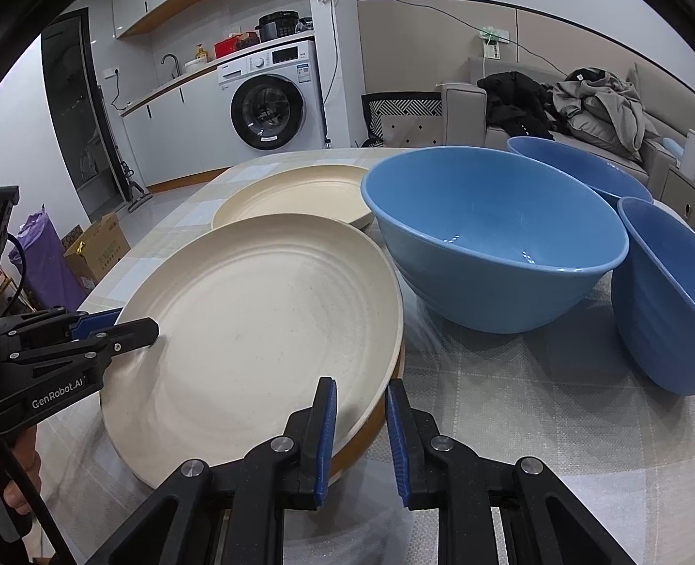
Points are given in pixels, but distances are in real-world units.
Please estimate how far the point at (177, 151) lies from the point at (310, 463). 2700 millimeters
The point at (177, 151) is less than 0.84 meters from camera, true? no
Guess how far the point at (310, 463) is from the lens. 67 millimeters
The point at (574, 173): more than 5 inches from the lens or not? yes
